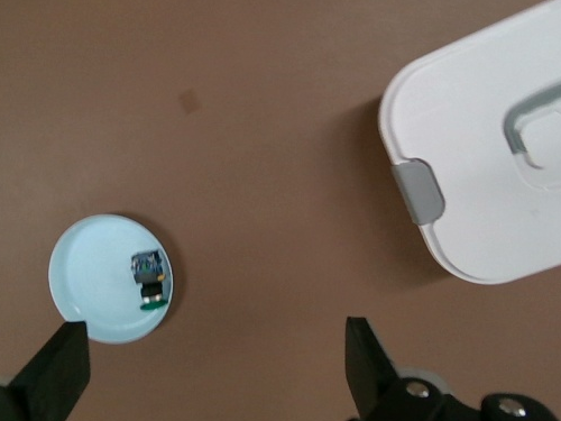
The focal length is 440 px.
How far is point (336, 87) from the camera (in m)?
0.58
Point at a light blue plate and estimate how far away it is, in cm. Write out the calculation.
Location: (94, 291)
Endpoints: (110, 214), (110, 342)
Size in pixels = 342 - 214 = 128 px
True size ≈ 18.6 cm
Depth = focal length × true size / size in pixels = 440 × 18.6 / 128 = 63.9 cm
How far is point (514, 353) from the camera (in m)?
0.57
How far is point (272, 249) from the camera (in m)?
0.60
